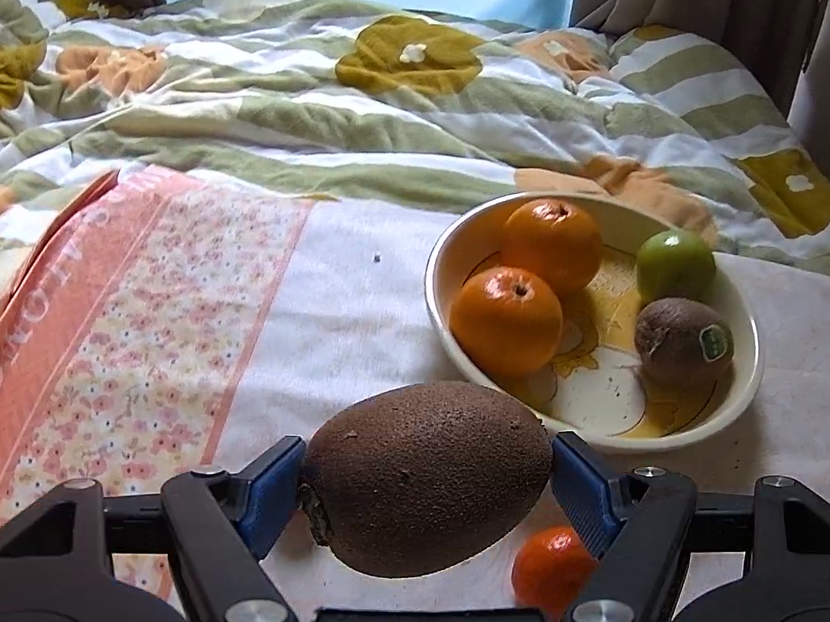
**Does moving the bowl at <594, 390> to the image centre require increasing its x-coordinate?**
no

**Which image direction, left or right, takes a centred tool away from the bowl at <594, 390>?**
left

